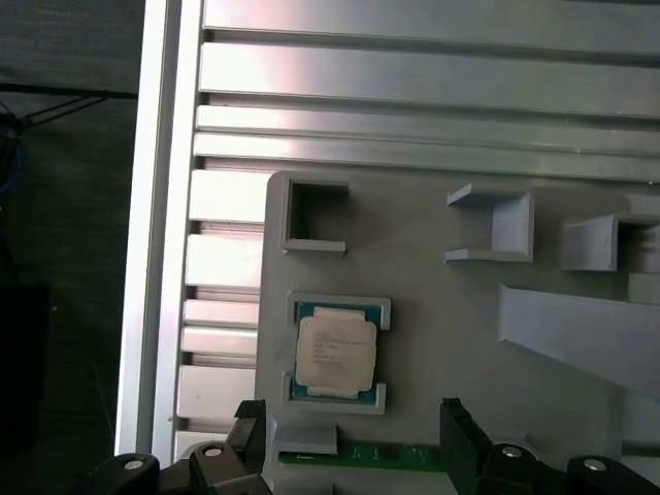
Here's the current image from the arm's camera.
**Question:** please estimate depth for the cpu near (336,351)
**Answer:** approx. 22.4 cm

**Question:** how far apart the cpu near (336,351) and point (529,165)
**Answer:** approx. 16.2 cm

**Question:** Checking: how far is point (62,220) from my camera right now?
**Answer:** approx. 110.6 cm

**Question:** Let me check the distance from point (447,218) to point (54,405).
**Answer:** approx. 123.9 cm

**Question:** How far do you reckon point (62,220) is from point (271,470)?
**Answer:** approx. 113.1 cm

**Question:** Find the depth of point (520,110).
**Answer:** approx. 25.1 cm

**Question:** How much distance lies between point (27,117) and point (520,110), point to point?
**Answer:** approx. 119.2 cm

